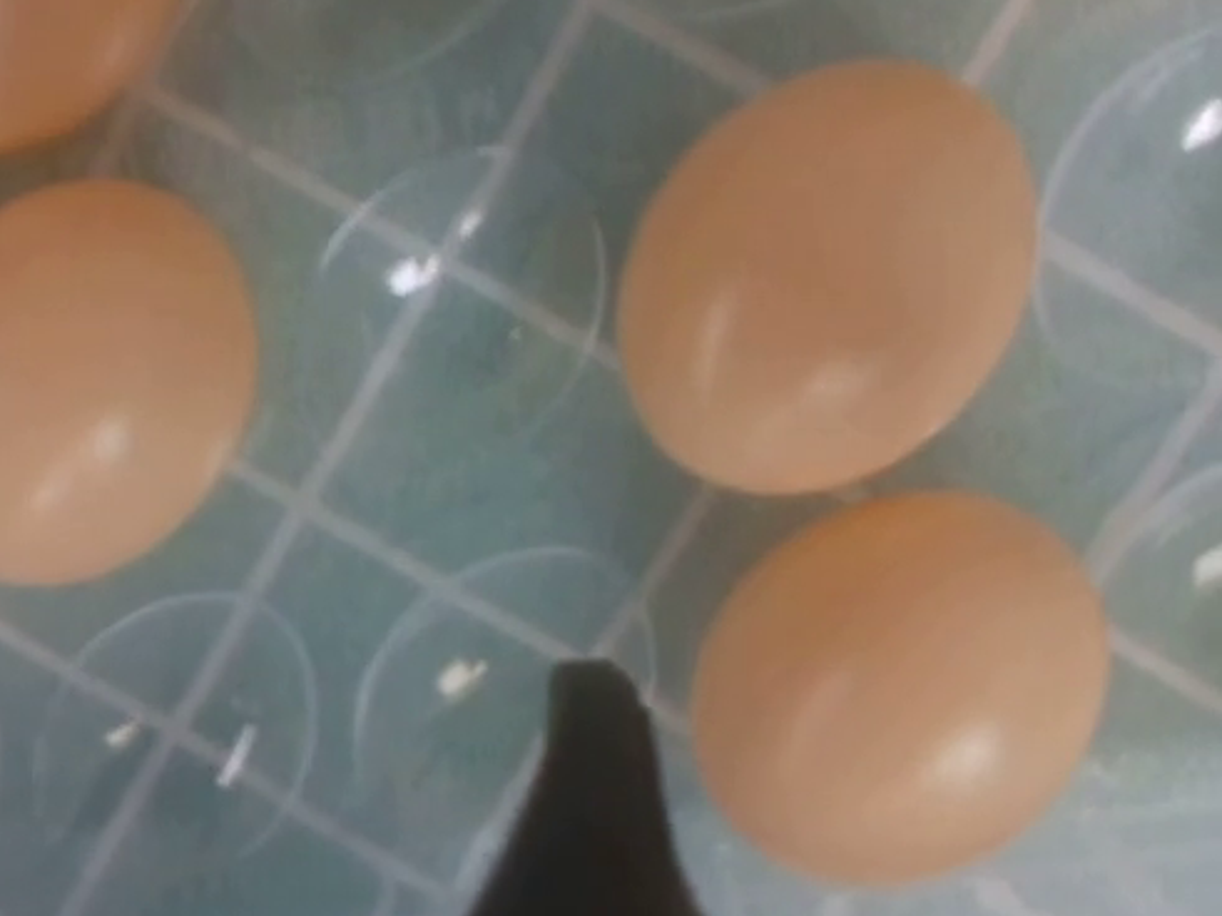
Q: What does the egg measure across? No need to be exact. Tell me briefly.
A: 5 centimeters, roughly.
